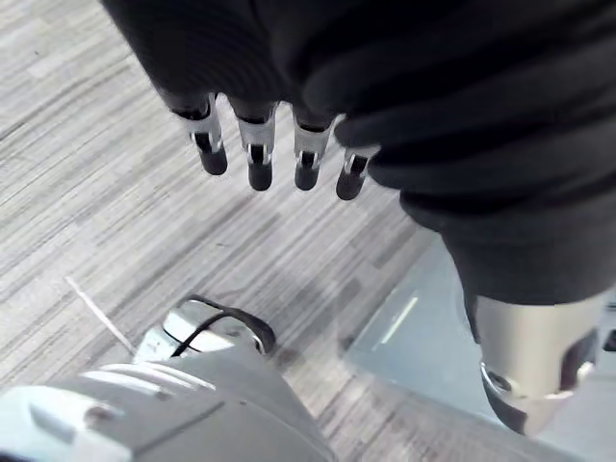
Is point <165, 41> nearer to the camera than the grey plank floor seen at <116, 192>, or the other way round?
point <165, 41>
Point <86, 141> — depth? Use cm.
roughly 58.5 cm
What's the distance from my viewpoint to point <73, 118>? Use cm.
roughly 59.3 cm
